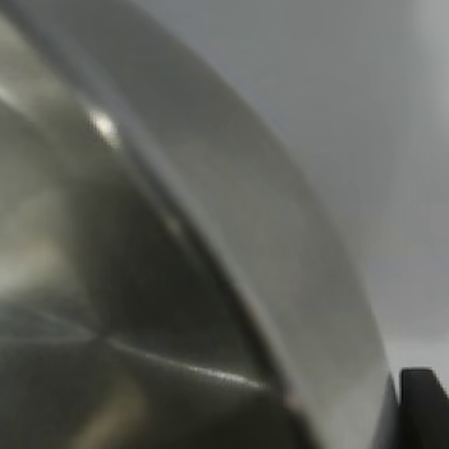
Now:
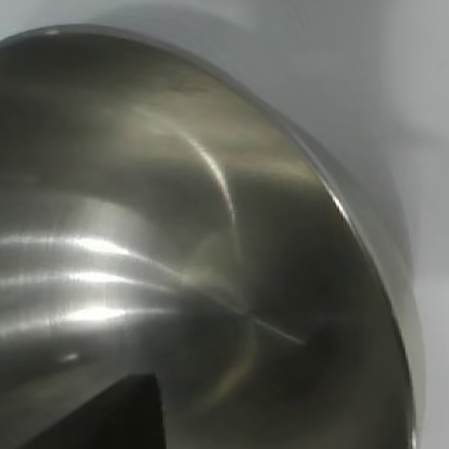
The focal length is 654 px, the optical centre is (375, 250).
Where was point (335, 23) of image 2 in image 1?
out of view
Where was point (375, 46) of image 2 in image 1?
out of view
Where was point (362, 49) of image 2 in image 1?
out of view
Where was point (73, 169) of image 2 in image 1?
out of view
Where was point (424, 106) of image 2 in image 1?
out of view
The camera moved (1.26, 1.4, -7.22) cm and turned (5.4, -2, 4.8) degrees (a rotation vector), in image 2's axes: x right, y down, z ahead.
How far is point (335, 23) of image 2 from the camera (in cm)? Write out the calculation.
Same point in image 1: out of view, so can't triangulate
Depth by eye ≈ 24.1 cm
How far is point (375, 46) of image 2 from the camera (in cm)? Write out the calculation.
Same point in image 1: out of view, so can't triangulate
Depth by eye ≈ 23.7 cm
